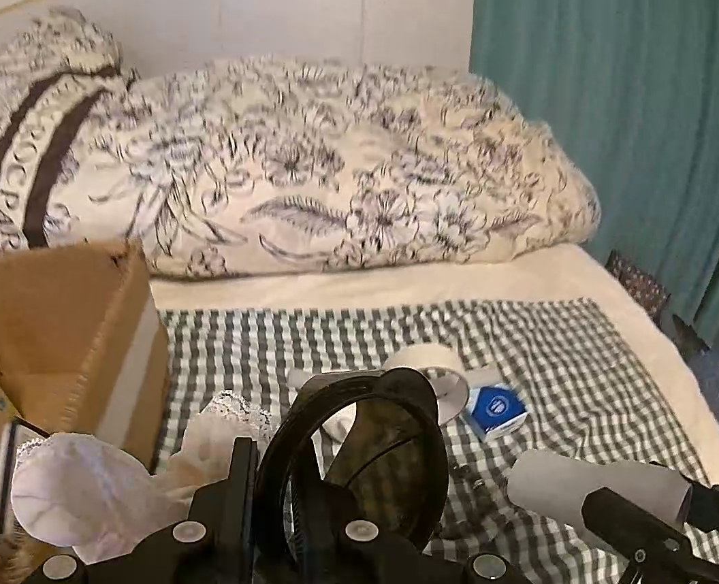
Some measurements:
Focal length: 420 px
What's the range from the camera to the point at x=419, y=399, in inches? 4.5 in
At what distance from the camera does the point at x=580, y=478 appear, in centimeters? 15.9 cm
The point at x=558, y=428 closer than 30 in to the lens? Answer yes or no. yes
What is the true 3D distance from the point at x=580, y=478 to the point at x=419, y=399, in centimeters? 11.0 cm
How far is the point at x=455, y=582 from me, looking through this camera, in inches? 2.6 in
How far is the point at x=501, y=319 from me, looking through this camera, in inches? 20.2 in
